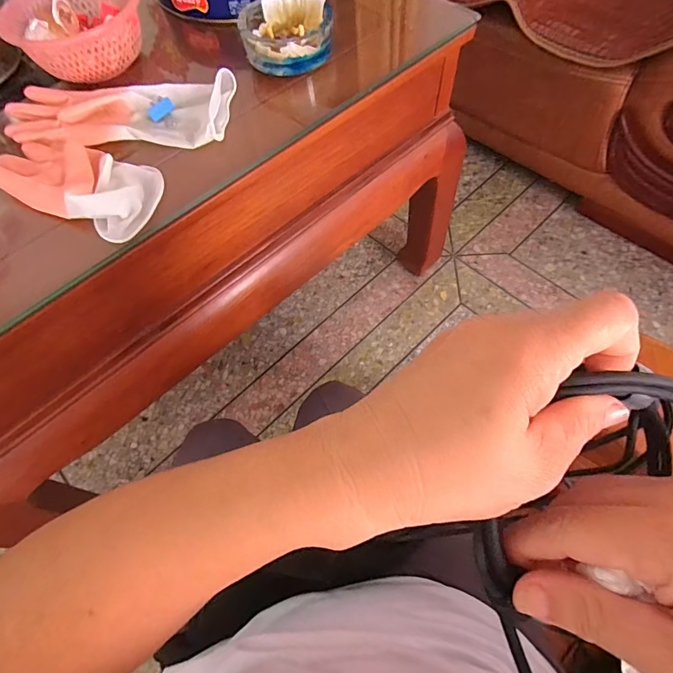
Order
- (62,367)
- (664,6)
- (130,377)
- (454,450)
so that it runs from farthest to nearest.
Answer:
(664,6) → (130,377) → (62,367) → (454,450)

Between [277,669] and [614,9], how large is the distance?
55.78 inches

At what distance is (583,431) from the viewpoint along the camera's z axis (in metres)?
0.156

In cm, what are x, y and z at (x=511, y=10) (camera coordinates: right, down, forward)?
(40.8, -76.0, 93.8)

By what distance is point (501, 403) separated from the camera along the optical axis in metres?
0.133

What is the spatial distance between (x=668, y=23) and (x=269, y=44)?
0.990 metres

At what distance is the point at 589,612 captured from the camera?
15.2 cm

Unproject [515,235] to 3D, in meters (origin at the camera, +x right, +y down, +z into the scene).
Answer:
(0.517, -0.291, 1.169)

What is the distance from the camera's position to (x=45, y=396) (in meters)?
0.531

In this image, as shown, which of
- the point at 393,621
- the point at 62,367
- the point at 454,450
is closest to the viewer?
the point at 454,450

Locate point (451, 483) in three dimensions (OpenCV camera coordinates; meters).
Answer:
(0.038, 0.048, 0.134)

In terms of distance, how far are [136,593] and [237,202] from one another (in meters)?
0.458

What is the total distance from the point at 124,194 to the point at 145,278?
0.364 feet

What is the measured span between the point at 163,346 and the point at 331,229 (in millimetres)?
324

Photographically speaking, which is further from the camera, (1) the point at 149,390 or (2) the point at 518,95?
(2) the point at 518,95

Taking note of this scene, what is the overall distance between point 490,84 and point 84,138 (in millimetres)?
1028

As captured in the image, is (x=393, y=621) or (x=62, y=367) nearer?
(x=393, y=621)

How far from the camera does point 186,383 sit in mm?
1025

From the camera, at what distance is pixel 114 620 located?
159mm

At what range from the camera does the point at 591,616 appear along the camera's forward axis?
152 mm

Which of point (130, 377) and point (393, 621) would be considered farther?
point (130, 377)

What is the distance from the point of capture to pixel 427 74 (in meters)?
0.612

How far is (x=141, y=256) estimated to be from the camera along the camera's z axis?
466 mm
